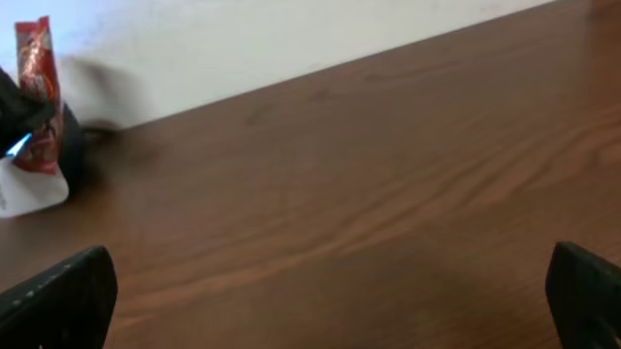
| the red snack packet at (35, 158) left-right relation to gripper | Left |
| range to the red snack packet | 43 centimetres |
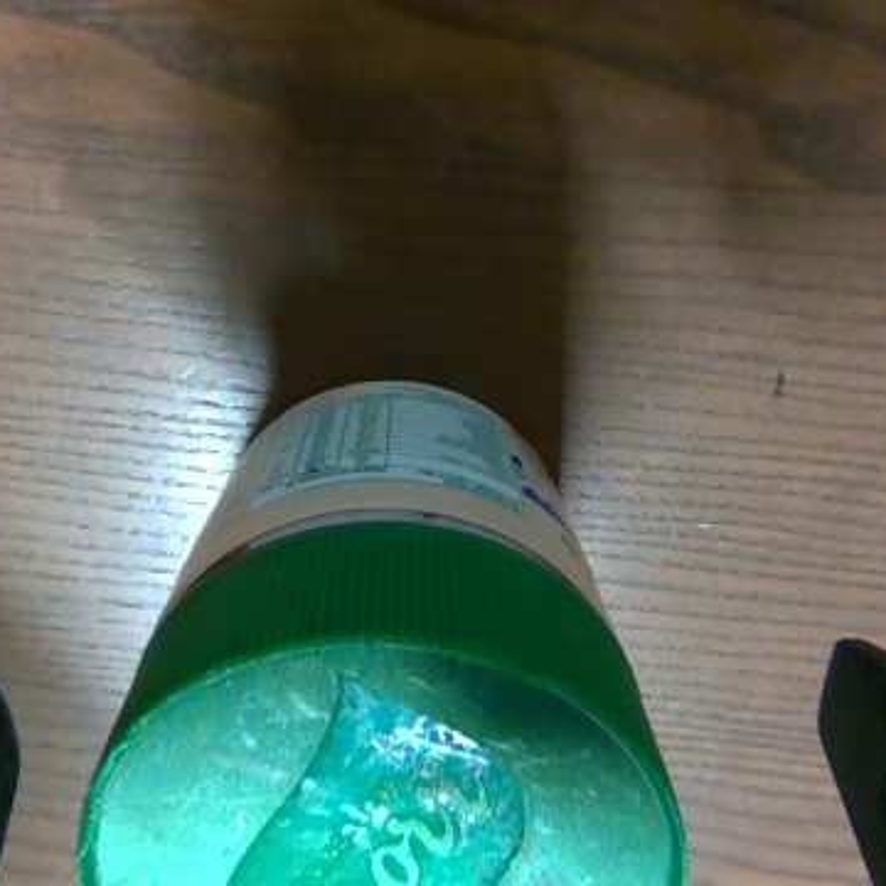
| range to the green-lidded white jar | 8 centimetres |
